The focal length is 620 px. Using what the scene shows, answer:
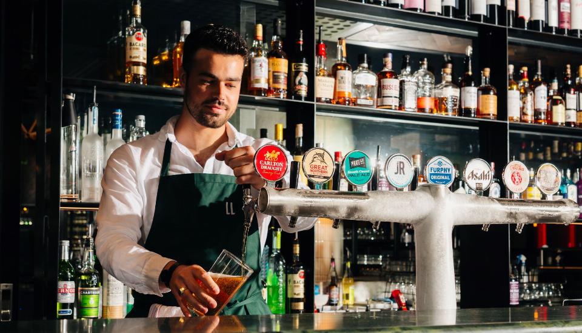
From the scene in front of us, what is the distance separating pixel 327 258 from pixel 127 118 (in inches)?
56.5

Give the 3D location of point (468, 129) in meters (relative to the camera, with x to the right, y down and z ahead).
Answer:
(0.99, -0.21, 3.43)

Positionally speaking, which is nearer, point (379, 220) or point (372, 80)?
point (379, 220)

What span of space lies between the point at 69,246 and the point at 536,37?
8.13 ft

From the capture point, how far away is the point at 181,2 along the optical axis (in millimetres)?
2764

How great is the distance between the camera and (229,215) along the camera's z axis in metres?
1.97

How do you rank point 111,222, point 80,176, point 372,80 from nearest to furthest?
point 111,222
point 80,176
point 372,80

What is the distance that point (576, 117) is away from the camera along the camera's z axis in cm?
331

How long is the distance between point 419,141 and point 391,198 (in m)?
2.40

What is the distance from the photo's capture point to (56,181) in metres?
2.19

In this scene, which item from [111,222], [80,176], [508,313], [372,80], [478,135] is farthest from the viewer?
[478,135]

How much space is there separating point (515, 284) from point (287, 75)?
1507 millimetres

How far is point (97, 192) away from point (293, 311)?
35.9 inches

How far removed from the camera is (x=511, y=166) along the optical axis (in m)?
1.44

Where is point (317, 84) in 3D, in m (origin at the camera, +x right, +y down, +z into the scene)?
(0.12, -0.36, 2.70)

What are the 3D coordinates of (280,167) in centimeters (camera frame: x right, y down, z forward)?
(-2, 0, 119)

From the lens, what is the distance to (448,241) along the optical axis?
1060 millimetres

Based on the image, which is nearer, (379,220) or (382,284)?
(379,220)

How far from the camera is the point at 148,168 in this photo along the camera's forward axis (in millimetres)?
2018

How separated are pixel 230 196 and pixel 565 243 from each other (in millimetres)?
2573

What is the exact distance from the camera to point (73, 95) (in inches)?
93.9

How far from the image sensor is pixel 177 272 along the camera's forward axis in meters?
1.38

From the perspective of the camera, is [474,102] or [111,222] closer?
[111,222]
